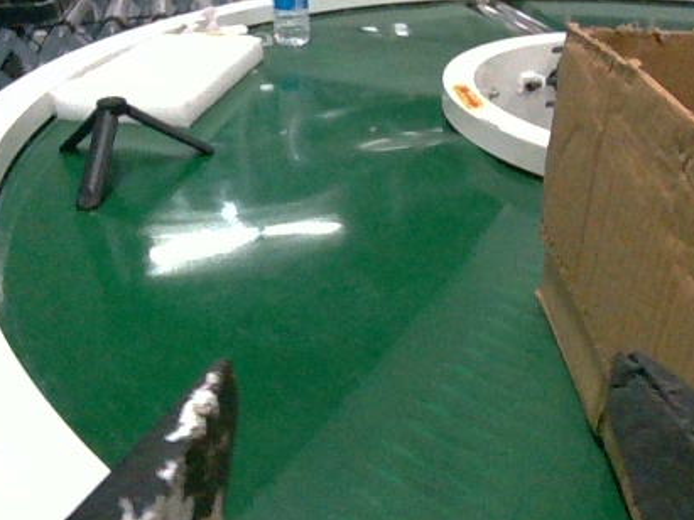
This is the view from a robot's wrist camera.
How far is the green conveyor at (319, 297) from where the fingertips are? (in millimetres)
420

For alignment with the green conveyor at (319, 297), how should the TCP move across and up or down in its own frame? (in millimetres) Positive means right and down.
-45, 239

